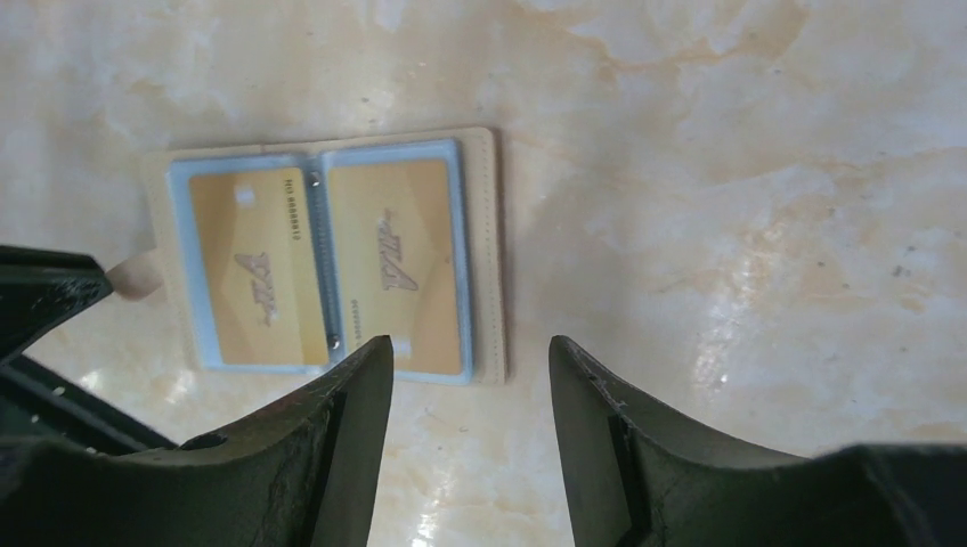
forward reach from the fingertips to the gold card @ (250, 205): 3.3 in.
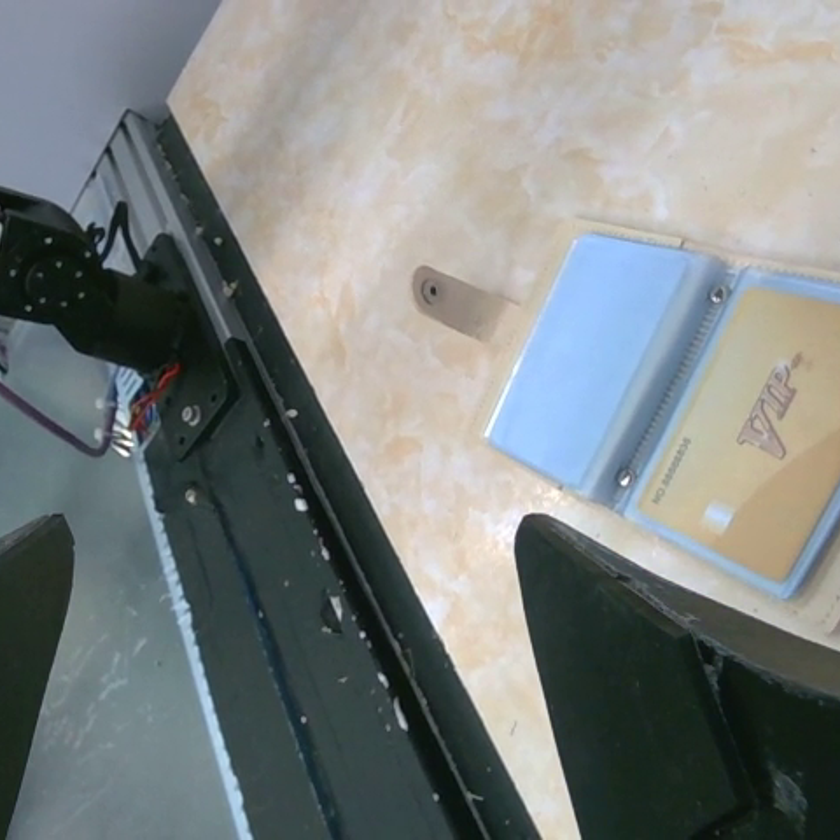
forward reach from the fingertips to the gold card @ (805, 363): 3.4 in.
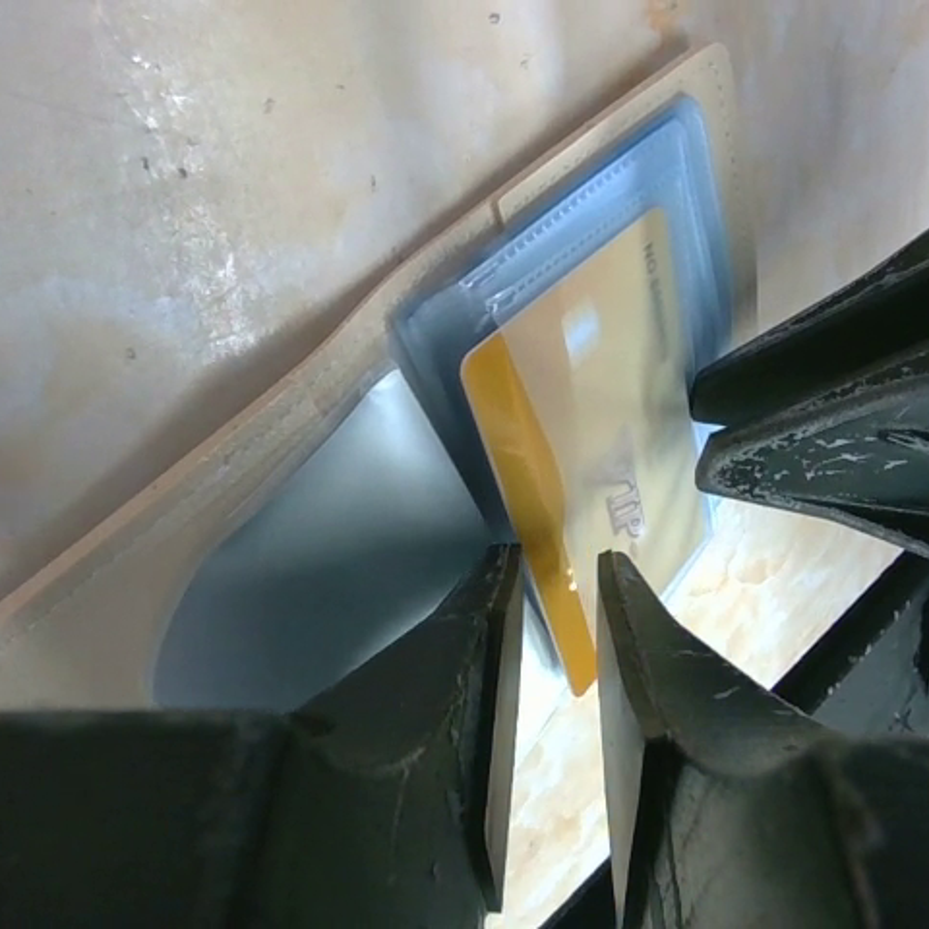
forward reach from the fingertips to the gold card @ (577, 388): 1.0 in.
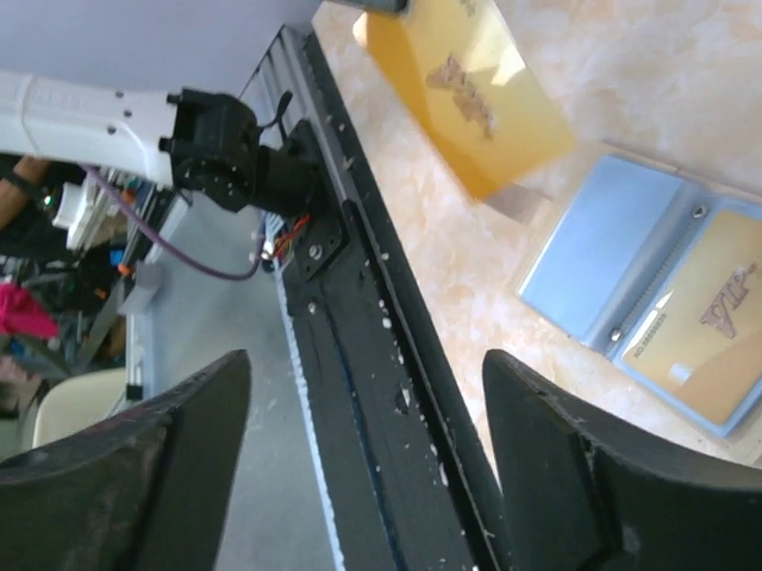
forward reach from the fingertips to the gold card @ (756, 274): 2.6 in.
